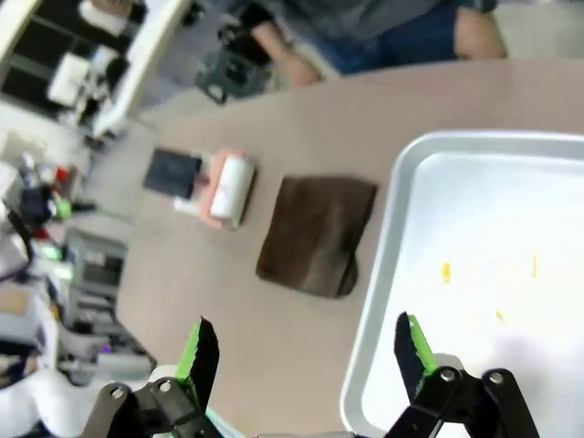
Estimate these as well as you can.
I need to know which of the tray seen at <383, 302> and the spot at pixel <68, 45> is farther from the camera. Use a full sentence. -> Measured from the camera, the farther of the tray seen at <383, 302> and the spot at pixel <68, 45> is the spot at pixel <68, 45>.
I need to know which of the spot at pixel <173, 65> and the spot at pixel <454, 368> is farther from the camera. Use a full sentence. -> Measured from the camera, the farther of the spot at pixel <173, 65> and the spot at pixel <454, 368> is the spot at pixel <173, 65>.
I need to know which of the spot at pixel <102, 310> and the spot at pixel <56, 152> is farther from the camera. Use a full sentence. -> Measured from the camera, the farther of the spot at pixel <102, 310> and the spot at pixel <56, 152> is the spot at pixel <56, 152>.
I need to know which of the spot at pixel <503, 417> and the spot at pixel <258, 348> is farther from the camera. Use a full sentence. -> Measured from the camera, the farther of the spot at pixel <503, 417> and the spot at pixel <258, 348> is the spot at pixel <258, 348>.
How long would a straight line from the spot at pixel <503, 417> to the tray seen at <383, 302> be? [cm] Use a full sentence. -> Measured in 3D, the distance from the spot at pixel <503, 417> to the tray seen at <383, 302> is 29cm.
